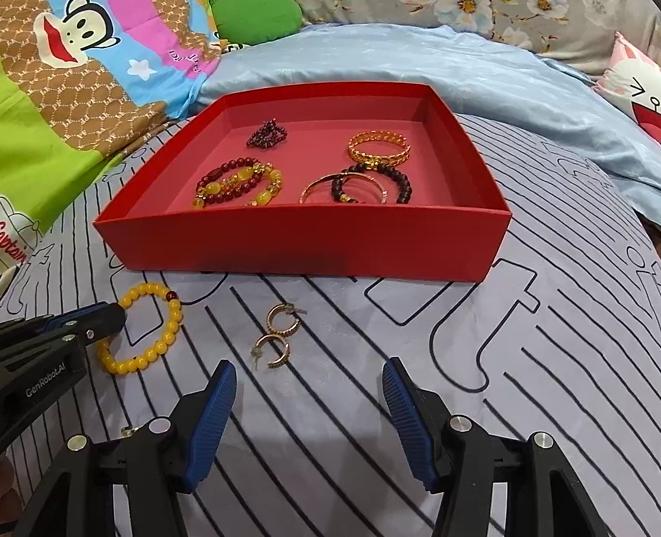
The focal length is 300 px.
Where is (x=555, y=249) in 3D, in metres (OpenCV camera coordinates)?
(0.162, -0.017, 0.172)

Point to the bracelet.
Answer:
(147, 354)

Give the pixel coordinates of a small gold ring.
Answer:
(129, 431)

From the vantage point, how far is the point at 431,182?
22.3 cm

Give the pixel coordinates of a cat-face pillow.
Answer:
(653,106)

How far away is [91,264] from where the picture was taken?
201 mm

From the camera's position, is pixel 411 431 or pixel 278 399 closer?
pixel 411 431

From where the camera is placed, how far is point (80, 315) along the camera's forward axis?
4.81 inches

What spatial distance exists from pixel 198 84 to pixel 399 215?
1.699 feet

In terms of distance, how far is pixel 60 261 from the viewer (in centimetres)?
21.0

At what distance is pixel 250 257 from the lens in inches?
6.34

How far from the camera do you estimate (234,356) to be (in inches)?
5.59

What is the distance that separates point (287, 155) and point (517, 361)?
24.8 centimetres

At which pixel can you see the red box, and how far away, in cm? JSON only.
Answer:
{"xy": [308, 247], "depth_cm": 15.1}

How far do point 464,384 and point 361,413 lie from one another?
5.0cm

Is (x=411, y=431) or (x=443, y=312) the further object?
(x=443, y=312)

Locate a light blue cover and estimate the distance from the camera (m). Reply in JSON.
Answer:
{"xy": [454, 67], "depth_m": 0.420}

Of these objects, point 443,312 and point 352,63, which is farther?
point 352,63

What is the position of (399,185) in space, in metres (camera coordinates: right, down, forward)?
(0.053, -0.063, 0.219)

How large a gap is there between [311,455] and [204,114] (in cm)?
32.0

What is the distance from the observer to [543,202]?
206 millimetres

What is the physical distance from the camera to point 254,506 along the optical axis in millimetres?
94
